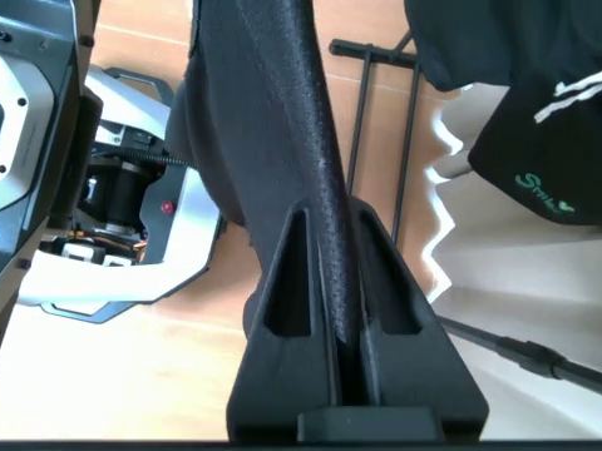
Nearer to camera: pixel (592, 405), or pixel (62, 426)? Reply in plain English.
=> Should be pixel (592, 405).
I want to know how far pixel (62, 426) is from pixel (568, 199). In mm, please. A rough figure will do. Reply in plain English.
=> About 1365 mm.
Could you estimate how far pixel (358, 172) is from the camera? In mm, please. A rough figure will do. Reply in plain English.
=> It's about 1248 mm away.
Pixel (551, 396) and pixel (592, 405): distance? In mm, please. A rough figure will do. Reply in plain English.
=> Looks like 102 mm.
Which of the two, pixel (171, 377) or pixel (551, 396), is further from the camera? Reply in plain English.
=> Looks like pixel (171, 377).
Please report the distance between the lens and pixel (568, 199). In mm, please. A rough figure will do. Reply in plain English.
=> Pixel (568, 199) sits about 562 mm away.
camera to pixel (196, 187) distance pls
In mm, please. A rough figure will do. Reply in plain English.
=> Approximately 948 mm.
